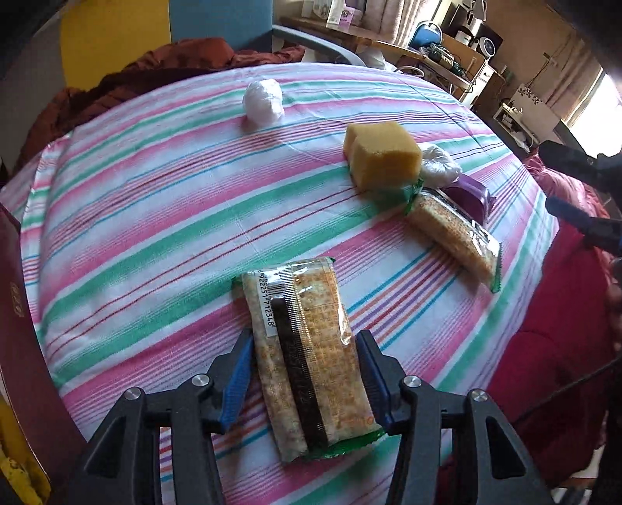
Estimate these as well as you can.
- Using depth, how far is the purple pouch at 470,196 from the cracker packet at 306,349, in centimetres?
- 19.9 centimeters
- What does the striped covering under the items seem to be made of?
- Woven fabric
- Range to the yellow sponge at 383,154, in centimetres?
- 16.1 centimeters
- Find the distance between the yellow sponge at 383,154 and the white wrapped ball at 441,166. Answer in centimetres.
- 6.7 centimeters
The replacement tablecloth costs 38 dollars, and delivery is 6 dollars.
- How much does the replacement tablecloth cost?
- The replacement tablecloth costs 38 dollars.
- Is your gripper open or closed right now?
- Your gripper is open, with its two fingers spread apart.
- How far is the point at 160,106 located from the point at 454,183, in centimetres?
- 34.6 centimeters
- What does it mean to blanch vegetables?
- Boil briefly, then cool in ice water
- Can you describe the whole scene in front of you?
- A surface covered with a colourful striped cloth holds two clear packets of a light-brown snack, a yellow block, a purple item and some white crumpled bundles. Dark red fabric lies around the edges, and a cluttered desk and a bright window are in the background. Two black gripper fingers reach in from the bottom of the view.
